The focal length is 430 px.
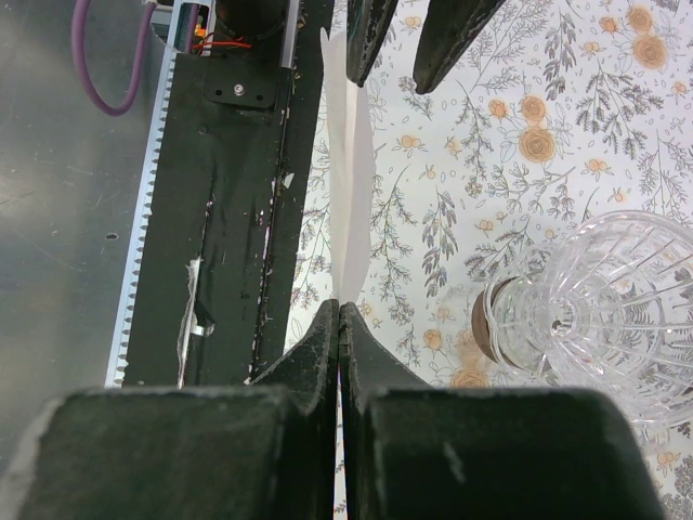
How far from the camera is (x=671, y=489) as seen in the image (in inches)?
15.81

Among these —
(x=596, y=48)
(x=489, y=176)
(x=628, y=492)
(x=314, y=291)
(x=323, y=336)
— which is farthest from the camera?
(x=596, y=48)

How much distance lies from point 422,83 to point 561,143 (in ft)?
1.222

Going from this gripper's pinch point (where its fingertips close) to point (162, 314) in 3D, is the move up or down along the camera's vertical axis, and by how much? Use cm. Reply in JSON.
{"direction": "down", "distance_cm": 3.1}

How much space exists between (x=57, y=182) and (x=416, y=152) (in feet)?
1.143

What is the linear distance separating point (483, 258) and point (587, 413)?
407 millimetres

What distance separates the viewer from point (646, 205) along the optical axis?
44.4 cm

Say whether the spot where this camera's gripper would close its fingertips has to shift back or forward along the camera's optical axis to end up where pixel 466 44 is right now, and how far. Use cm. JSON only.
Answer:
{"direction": "back", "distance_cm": 2.3}

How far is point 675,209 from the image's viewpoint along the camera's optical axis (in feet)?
1.461

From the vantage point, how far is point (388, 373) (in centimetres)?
8.5

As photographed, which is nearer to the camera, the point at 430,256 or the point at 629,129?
the point at 430,256

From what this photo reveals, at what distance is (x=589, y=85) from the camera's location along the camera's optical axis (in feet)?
1.509

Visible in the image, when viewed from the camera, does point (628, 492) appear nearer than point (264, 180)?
Yes

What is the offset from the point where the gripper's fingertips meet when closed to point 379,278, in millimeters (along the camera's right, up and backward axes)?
(36, 1, -261)

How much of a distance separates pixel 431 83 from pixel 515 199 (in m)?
0.328

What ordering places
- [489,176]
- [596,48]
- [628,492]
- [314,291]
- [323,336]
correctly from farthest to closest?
[596,48], [489,176], [314,291], [323,336], [628,492]

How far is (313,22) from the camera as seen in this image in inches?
17.99

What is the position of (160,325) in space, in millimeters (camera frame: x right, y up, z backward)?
(-168, -58, -385)

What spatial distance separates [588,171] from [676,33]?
20.5 cm

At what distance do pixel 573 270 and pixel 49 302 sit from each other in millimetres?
427

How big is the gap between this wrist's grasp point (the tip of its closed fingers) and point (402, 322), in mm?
266

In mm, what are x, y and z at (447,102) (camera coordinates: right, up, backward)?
(108, 167, -444)

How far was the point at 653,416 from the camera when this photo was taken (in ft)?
0.688

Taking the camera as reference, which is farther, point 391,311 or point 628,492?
point 391,311

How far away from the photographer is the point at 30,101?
407 millimetres

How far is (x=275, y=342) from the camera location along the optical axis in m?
0.396

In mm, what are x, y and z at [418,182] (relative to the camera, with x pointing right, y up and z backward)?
(74, 80, -428)
